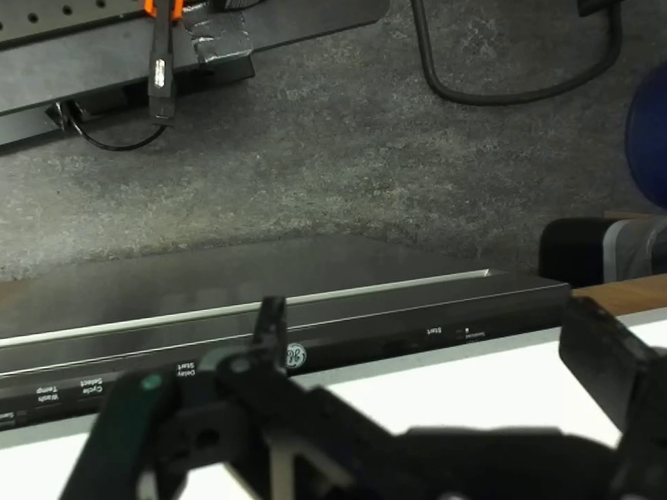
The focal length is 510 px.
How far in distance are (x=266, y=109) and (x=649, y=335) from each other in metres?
0.915

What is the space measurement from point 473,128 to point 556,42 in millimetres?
324

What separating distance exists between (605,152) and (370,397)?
1.329 m

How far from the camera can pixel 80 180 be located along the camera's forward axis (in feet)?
3.505

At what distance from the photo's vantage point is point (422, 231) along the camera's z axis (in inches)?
51.28

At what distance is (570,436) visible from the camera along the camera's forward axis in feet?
0.318

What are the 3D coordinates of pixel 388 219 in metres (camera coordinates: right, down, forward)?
(0.135, -0.075, 1.272)

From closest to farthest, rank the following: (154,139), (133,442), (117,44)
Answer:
(133,442)
(117,44)
(154,139)

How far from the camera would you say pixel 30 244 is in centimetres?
105.8

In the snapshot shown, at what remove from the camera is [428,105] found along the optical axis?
1263 millimetres

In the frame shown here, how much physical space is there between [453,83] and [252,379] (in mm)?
1280

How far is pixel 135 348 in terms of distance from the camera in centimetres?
39.2

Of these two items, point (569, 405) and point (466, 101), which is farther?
point (466, 101)

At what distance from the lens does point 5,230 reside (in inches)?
41.05

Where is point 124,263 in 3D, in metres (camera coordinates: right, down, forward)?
(-0.413, 0.027, 0.994)

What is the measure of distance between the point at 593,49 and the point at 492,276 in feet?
3.719

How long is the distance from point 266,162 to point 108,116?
345mm

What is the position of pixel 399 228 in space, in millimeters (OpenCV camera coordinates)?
(164, -55, 1283)

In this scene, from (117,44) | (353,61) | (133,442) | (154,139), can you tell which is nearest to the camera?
(133,442)

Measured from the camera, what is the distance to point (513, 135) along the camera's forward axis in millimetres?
1339

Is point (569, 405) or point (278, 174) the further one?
point (278, 174)

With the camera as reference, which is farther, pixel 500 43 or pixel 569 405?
pixel 500 43

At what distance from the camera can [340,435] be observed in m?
0.086
